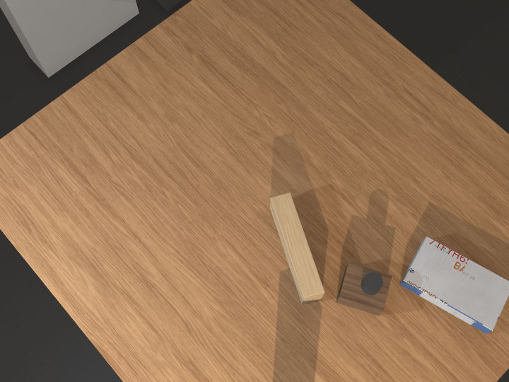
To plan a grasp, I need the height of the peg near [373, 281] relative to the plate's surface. about 3 centimetres
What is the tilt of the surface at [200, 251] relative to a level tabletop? about 0°
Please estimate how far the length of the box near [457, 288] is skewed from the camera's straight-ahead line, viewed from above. about 59°
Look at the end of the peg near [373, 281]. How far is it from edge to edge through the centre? about 3 centimetres
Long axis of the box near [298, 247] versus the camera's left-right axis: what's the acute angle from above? about 73°
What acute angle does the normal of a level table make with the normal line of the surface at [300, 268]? about 0°
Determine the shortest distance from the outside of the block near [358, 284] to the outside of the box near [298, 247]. about 3 centimetres
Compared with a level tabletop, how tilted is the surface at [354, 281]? about 0°
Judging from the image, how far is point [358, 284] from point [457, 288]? about 18 centimetres
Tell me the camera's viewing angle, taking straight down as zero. about 22°
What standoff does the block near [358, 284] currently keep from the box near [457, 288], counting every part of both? about 2 centimetres
